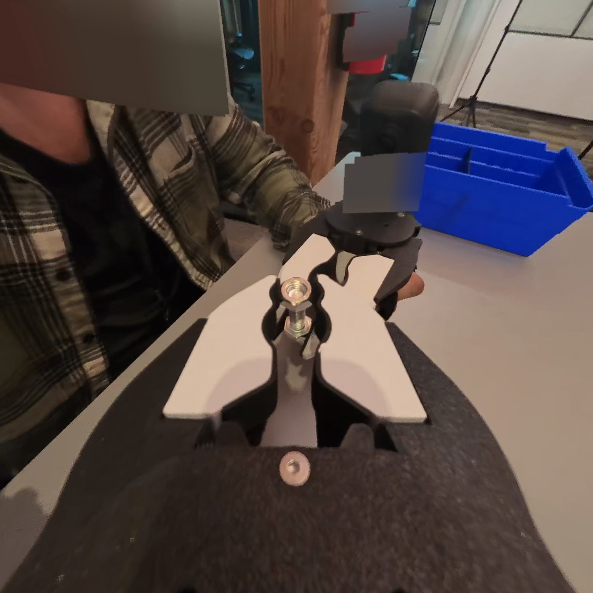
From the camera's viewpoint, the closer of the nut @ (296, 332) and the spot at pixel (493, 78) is the nut @ (296, 332).
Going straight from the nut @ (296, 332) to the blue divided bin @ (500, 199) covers 0.384 m.
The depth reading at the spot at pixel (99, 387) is 0.338 m.
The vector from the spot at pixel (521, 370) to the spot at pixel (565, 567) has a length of 0.161 m.
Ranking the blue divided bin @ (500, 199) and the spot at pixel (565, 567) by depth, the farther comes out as the blue divided bin @ (500, 199).
